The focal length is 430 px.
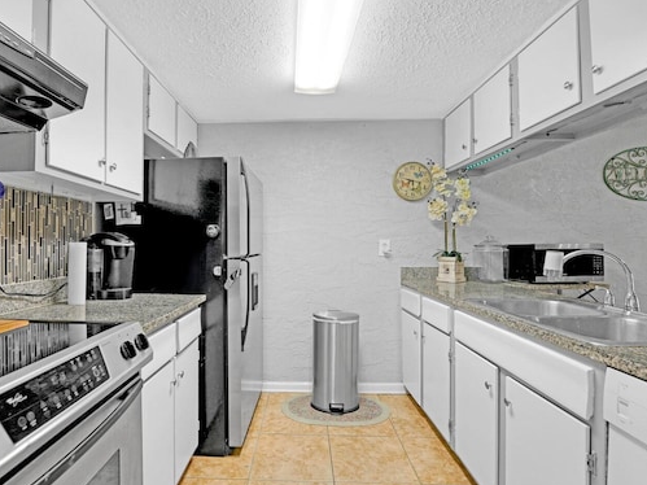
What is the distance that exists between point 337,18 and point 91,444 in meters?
1.85

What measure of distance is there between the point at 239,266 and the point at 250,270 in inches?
9.5

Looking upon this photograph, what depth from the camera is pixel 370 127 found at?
3.53m

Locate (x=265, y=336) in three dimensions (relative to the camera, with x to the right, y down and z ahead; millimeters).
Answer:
(-484, 769, 3500)

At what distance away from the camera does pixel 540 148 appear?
257cm

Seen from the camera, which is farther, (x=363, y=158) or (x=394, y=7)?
(x=363, y=158)

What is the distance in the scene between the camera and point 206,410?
2.35 m

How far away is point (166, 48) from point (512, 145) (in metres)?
1.94

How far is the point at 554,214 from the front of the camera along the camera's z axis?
8.70 ft

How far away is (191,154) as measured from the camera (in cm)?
315

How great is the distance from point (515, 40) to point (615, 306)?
4.41 ft

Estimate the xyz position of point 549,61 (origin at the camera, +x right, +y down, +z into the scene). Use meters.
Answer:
(1.02, -0.82, 2.02)

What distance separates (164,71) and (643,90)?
2278mm

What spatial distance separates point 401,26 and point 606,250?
1420 millimetres

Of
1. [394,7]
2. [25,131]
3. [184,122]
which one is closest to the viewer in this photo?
[25,131]

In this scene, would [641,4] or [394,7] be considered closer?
[641,4]

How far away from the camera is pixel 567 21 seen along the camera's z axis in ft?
6.20

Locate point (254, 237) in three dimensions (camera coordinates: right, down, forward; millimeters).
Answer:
(-474, -32, 2903)

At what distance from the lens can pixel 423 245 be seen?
3.53 metres

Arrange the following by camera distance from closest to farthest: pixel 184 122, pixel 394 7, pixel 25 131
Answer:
pixel 25 131 → pixel 394 7 → pixel 184 122

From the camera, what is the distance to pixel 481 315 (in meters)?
1.93

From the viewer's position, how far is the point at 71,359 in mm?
954
